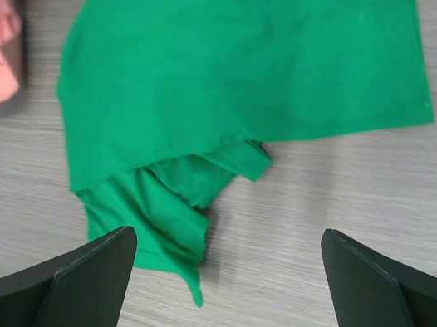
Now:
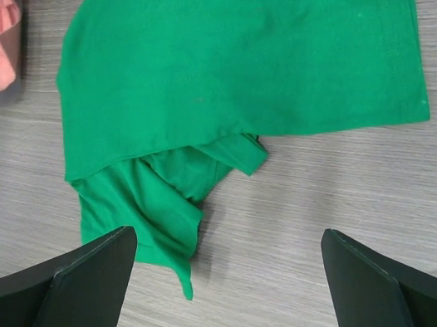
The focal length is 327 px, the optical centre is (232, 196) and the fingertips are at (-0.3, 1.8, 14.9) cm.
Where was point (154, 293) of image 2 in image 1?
[164, 299]
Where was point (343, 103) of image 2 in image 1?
[345, 107]
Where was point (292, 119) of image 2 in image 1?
[294, 124]
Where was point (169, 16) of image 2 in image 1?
[166, 24]
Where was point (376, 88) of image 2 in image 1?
[379, 91]
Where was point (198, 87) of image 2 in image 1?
[199, 96]
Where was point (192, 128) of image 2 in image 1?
[194, 136]
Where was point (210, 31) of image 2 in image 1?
[209, 38]
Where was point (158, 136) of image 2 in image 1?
[160, 145]
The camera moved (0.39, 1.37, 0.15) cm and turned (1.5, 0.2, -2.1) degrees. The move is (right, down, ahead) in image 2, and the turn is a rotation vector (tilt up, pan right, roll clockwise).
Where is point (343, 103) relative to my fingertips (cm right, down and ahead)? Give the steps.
In image 1: (345, 107)
Lens distortion: small
Corrected for the turn = (345, 107) rotated by (-1.5, -0.2, 2.1) degrees = (346, 120)
Parallax in y = 120 - 103 = 17 px
Pixels from centre = 120 - 196 = -76 px
Depth = (focal length * move down - pixels from centre * move ahead) / parallax = (327 * 1.37 - (-76) * 0.15) / 17 = (447.99 - (-11.4)) / 17 = 459.39 / 17 = 27.0 cm
Right of the camera ~ 9.3 cm
Down from the camera ~ -7.8 cm
Offset = (right, down, depth) - fingertips = (9.3, -7.8, 27.0) - (-0.3, 1.8, 14.9) = (9.6, -9.6, 12.1) cm
Between the fingers? no
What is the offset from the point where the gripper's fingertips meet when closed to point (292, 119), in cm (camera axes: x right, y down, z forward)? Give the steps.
In image 1: (294, 124)
Lens distortion: small
Corrected for the turn = (294, 124) rotated by (-1.5, -0.2, 2.1) degrees = (295, 135)
Parallax in y = 135 - 119 = 16 px
Pixels from centre = 135 - 196 = -61 px
Depth = (focal length * move down - pixels from centre * move ahead) / parallax = (327 * 1.37 - (-61) * 0.15) / 16 = (447.99 - (-9.15)) / 16 = 457.14 / 16 = 28.6 cm
Right of the camera = (x - centre x) * depth / focal length = (292 - 232) * 28.6 / 327 = 5.2 cm
Down from the camera = (y - centre y) * depth / focal length = (119 - 196) * 28.6 / 327 = -6.7 cm
Offset = (right, down, depth) - fingertips = (5.2, -6.7, 28.6) - (-0.3, 1.8, 14.9) = (5.5, -8.5, 13.7) cm
Between the fingers? no
